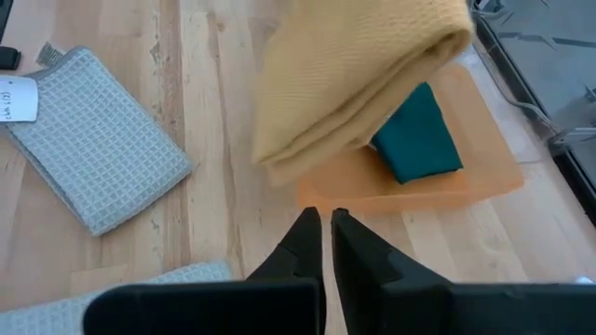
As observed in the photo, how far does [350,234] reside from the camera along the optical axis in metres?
0.08

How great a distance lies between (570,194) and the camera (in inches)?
17.44

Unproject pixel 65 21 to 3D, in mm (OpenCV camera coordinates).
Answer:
(-285, -175, 360)

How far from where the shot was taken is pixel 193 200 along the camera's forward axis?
301mm

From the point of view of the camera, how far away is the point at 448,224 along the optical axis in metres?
0.36

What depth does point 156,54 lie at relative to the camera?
0.37 metres

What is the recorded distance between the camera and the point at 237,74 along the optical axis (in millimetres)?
390

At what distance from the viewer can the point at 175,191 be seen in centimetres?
30.1

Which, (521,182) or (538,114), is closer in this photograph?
(521,182)

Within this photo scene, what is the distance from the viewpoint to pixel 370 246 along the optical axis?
7.5 centimetres

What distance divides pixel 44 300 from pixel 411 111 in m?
0.41

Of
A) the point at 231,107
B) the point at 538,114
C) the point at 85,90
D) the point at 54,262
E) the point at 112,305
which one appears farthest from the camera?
the point at 538,114

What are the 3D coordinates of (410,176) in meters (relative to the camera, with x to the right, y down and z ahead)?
(0.125, 0.011, 0.348)

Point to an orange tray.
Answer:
[420,190]

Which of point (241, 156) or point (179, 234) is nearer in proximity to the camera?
point (179, 234)

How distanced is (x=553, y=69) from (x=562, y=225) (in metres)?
0.29

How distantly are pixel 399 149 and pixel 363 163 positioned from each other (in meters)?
0.04

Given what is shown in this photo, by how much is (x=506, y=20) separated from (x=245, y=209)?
0.62m
